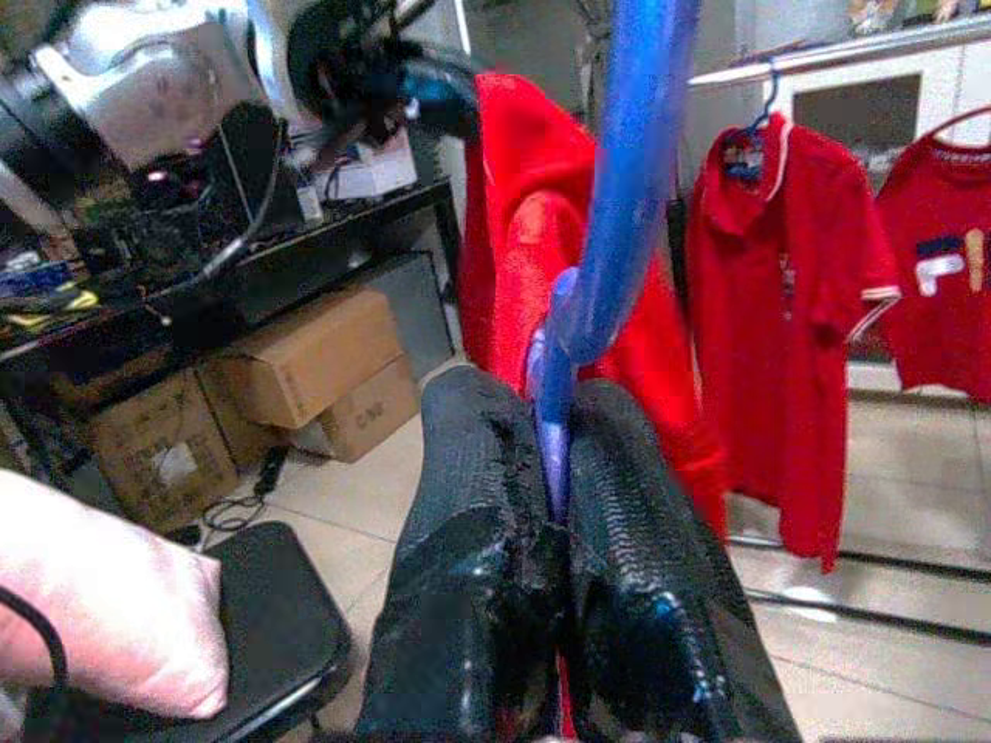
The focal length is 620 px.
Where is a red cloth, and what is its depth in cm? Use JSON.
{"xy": [790, 254], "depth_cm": 83.8}
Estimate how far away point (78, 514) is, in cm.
76.0
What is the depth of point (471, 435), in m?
0.071
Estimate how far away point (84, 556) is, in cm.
71.8
